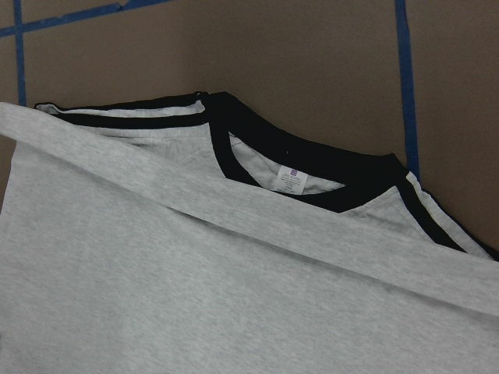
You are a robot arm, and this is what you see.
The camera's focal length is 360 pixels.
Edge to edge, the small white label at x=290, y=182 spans 26 mm.
